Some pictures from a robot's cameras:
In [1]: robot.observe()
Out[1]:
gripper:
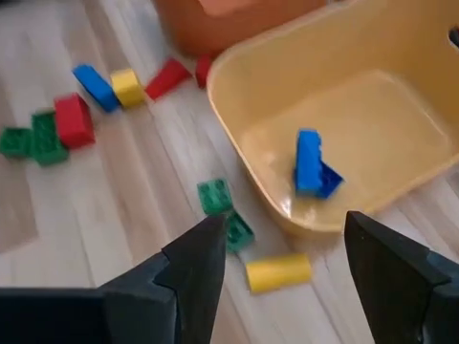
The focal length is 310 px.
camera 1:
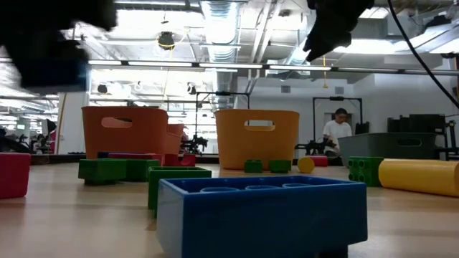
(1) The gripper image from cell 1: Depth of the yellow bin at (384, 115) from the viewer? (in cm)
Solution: approximately 37.5 cm
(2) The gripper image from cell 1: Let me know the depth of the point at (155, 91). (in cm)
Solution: approximately 41.9 cm
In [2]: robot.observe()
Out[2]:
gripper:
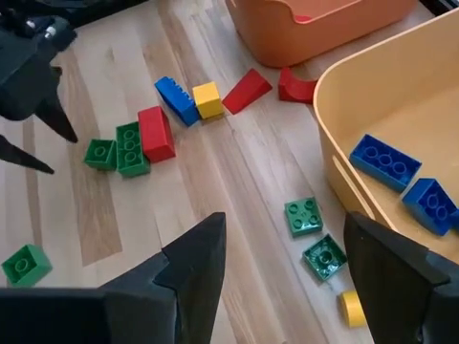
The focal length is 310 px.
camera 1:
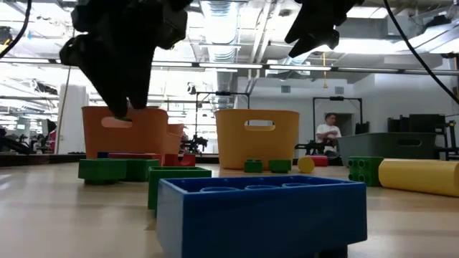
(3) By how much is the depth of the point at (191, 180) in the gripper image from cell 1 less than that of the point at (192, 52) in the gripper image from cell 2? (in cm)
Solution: 9.6 cm
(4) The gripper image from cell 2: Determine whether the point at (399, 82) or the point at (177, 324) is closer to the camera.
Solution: the point at (177, 324)
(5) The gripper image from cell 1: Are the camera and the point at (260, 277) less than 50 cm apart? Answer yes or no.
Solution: yes
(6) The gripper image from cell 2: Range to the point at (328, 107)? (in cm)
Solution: approximately 28.0 cm
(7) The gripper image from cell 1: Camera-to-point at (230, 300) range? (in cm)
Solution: approximately 31.0 cm
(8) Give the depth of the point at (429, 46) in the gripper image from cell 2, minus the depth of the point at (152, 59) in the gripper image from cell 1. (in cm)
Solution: -17.1 cm
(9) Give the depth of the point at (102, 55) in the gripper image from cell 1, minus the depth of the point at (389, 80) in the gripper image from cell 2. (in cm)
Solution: 16.5 cm
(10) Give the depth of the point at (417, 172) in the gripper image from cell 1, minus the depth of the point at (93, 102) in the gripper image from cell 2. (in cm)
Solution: -11.8 cm
